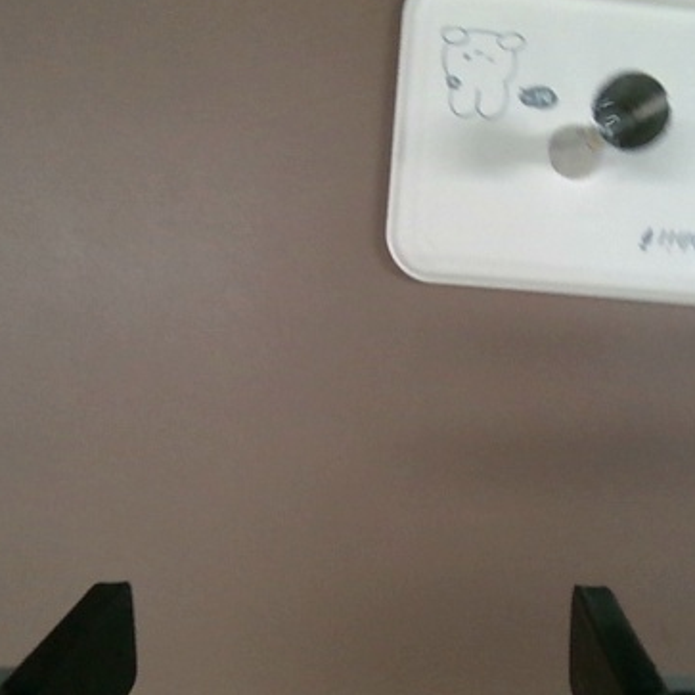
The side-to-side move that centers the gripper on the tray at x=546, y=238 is 11.9 cm to the right.
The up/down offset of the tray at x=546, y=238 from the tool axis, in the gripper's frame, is 11.1 cm up.
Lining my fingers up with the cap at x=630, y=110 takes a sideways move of 14.4 cm to the right.
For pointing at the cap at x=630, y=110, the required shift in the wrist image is up.
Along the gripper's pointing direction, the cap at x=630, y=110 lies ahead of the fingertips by 28.1 cm.
